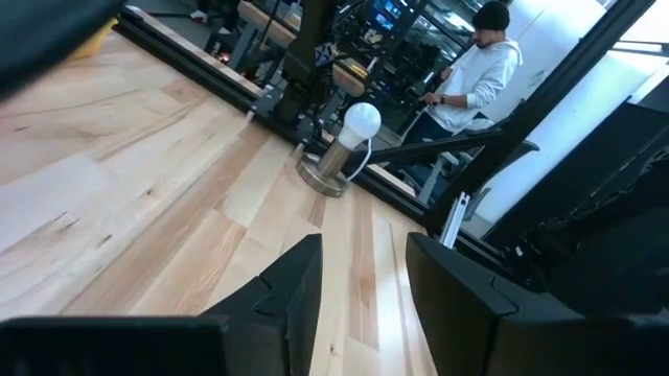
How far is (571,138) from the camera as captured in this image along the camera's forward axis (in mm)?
3008

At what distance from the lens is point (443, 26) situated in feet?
12.27

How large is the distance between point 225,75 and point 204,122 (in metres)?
0.20

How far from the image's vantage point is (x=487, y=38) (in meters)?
2.01

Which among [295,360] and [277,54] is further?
[277,54]

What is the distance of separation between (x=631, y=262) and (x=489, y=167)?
187.5 cm

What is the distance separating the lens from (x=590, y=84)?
9.879ft

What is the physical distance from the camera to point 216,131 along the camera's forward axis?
0.51 m

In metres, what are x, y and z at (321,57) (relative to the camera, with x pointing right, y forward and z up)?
(-0.025, 0.546, 0.215)

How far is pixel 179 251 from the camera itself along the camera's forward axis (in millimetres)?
299

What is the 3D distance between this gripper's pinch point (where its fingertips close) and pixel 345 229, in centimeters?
39.8

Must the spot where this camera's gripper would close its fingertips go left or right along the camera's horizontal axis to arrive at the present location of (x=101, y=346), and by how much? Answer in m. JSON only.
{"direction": "left", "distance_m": 0.035}

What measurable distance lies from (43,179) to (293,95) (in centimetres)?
40.5

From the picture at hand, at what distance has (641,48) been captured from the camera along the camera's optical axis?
2872mm

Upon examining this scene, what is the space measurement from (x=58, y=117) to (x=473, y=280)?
1.380 feet

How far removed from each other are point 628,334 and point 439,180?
2170mm

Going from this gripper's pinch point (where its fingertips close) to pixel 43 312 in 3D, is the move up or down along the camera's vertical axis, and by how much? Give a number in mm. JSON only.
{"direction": "down", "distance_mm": 55}

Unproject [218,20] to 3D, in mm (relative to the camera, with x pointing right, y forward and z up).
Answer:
(-1384, 3954, 2011)

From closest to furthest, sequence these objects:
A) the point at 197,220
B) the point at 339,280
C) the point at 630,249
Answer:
the point at 197,220 < the point at 339,280 < the point at 630,249

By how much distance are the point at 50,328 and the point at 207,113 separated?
0.55 m

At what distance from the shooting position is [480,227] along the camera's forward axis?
339.8 cm

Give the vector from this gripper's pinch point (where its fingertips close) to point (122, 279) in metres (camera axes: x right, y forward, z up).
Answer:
(-0.169, 0.140, -0.047)

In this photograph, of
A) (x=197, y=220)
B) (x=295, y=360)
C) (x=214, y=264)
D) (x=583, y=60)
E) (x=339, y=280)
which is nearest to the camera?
(x=295, y=360)

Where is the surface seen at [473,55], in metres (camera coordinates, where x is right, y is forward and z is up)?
(0.834, 2.058, 0.828)

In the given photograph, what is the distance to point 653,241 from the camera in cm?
181.3

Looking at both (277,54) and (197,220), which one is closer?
(197,220)

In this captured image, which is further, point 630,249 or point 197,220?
point 630,249
